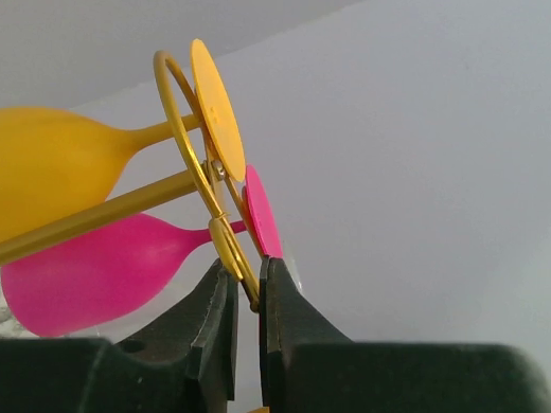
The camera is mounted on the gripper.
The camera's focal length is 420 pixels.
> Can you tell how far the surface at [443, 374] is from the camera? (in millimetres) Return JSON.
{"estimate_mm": 32}
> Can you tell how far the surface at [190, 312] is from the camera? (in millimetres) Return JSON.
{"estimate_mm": 91}
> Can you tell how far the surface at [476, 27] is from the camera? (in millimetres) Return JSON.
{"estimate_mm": 539}
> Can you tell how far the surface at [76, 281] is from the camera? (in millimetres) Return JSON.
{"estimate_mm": 256}
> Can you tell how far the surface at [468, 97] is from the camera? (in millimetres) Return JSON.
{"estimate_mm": 541}
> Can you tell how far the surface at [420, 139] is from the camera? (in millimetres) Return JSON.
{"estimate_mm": 548}
